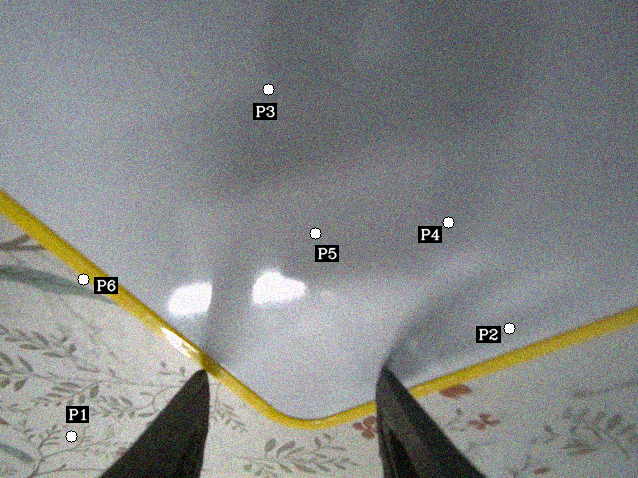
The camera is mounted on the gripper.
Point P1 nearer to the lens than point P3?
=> no
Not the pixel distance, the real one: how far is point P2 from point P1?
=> 198mm
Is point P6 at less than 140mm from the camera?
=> yes
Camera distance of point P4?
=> 70mm
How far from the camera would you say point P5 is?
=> 71mm
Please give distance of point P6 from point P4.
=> 107mm
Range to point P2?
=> 90mm
